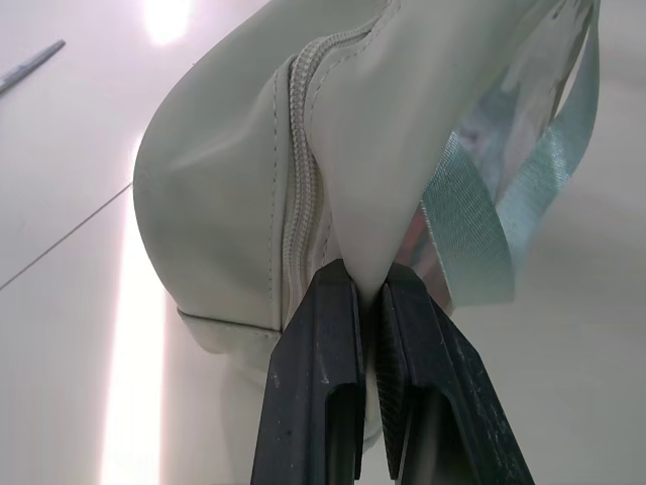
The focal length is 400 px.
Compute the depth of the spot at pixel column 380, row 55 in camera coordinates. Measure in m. 0.08 m
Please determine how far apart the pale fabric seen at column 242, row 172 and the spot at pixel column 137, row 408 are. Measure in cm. 16 cm
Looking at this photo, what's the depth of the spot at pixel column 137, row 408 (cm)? 20 cm
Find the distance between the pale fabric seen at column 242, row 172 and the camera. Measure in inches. 4 in
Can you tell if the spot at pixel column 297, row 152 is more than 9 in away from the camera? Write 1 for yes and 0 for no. 0
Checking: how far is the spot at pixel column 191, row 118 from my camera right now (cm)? 11 cm
